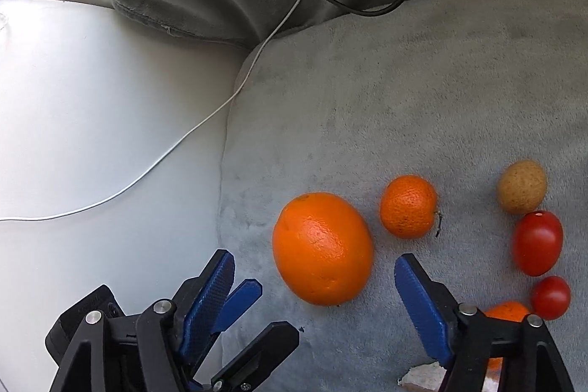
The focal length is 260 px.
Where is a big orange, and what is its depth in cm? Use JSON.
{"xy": [322, 245], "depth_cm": 14.2}
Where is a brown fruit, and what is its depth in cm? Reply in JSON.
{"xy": [523, 185], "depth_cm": 9.3}
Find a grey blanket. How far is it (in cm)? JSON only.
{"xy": [451, 88], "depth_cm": 13.7}
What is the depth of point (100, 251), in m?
0.204
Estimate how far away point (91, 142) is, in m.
0.193
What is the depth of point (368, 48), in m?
0.176
